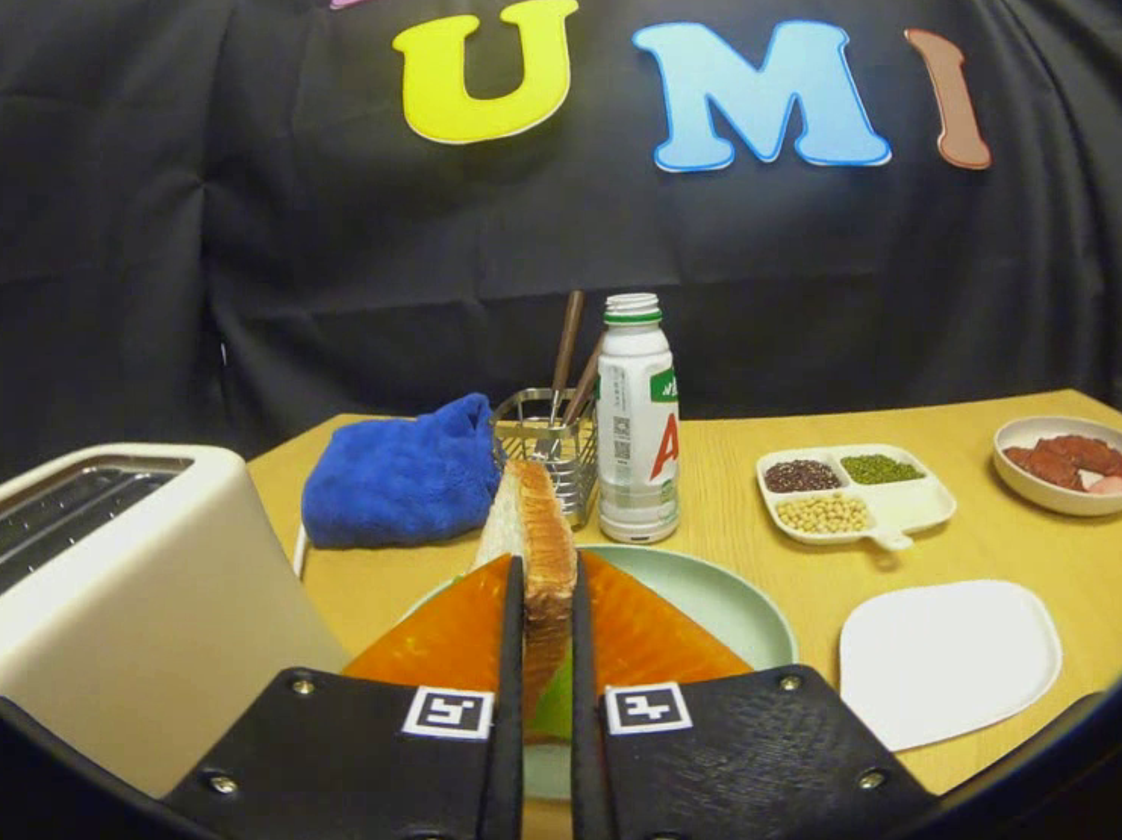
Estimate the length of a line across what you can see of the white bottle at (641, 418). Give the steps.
Physical span ≈ 5.6 cm
Endpoints: (597, 418), (677, 418)
Apparent span = 677 − 597 = 80 px
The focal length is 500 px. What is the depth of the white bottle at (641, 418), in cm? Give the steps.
Distance = focal length × physical span / apparent span = 500 × 5.6 / 80 = 35.0 cm
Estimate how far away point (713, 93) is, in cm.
60.9
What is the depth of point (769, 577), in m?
0.279
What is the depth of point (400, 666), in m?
0.078
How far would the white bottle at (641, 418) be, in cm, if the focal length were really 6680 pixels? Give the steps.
Distance = focal length × physical span / apparent span = 6680 × 5.6 / 80 = 467.6 cm
